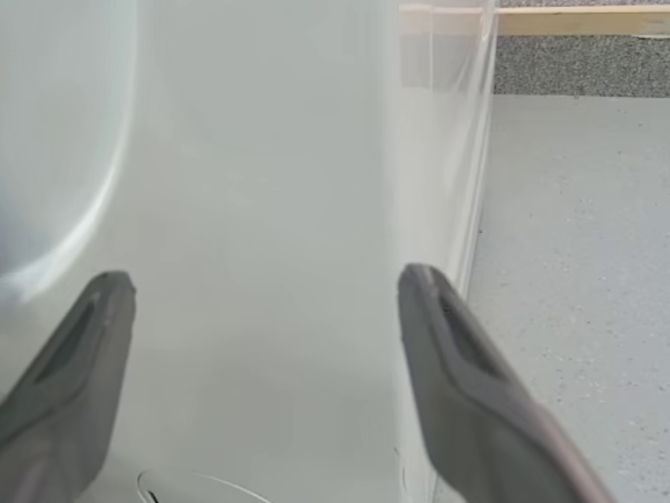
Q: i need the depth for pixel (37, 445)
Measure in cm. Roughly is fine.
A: Roughly 7 centimetres from the viewpoint.
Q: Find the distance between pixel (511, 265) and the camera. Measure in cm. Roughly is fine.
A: Approximately 68 centimetres.
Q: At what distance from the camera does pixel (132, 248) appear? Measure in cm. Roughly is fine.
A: It's 25 centimetres away.
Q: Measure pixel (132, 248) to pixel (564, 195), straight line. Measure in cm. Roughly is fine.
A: ~60 centimetres
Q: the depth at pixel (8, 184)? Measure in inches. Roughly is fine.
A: 11 inches from the camera.
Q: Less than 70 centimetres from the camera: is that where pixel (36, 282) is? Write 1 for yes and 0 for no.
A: 1
